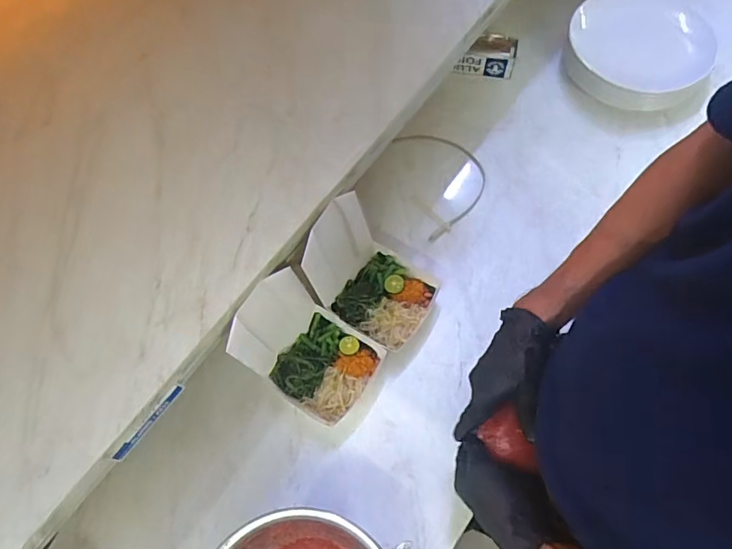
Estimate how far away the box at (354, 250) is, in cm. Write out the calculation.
Endpoints: (314, 224), (415, 335)
Real span ~ 20.6 cm
Span in pixels = sqrt((415 - 314)**2 + (335 - 224)**2) = 150 px
Focal length ~ 470 px
Distance = focal length * real span / span in pixels = 470 * 20.6 / 150 = 64.5 cm
